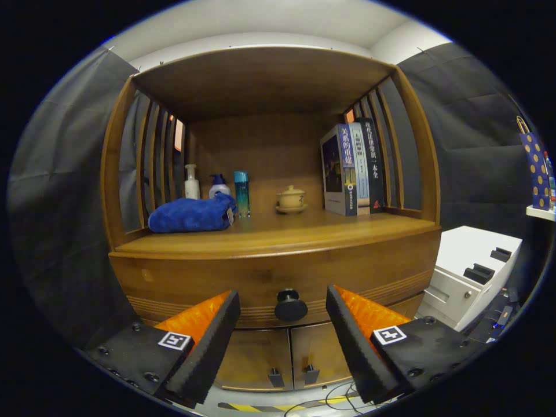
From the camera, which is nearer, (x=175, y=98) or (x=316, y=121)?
(x=175, y=98)

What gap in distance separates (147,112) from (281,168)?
45.2 cm

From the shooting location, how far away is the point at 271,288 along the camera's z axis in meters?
0.238

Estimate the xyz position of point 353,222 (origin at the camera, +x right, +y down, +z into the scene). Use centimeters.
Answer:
(14.8, 3.0, 35.3)

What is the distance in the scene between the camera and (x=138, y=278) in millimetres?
224

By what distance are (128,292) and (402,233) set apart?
1.567 ft

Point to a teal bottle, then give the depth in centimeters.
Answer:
[241,193], 56.5 centimeters

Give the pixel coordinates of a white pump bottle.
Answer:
(191, 182)

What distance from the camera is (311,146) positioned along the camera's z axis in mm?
606

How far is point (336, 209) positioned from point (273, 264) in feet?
1.009

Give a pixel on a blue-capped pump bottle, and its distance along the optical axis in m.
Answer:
[218, 184], 0.556 m

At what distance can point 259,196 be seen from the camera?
615mm

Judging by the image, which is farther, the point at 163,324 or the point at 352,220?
the point at 352,220

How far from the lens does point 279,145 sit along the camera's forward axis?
0.601 metres

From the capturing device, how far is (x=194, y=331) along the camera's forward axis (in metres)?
0.078

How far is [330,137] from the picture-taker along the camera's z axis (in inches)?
18.45

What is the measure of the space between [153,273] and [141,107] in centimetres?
134.2

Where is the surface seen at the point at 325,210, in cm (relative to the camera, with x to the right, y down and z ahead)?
(14.3, 0.6, 56.2)

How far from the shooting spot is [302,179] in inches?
24.28

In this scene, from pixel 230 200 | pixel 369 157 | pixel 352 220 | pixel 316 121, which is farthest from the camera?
pixel 316 121
